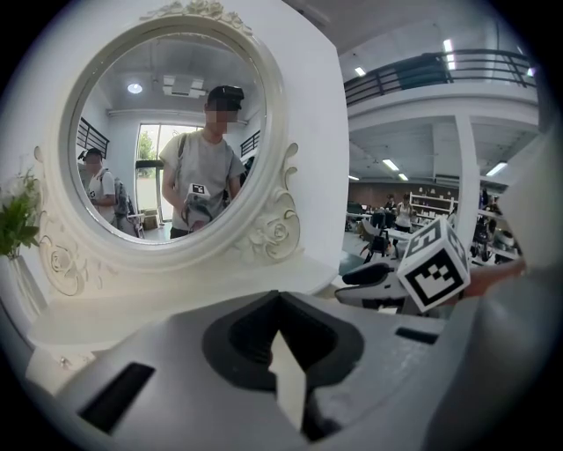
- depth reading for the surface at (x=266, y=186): 0.284 m
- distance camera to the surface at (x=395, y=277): 0.146 m
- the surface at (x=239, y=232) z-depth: 0.270 m
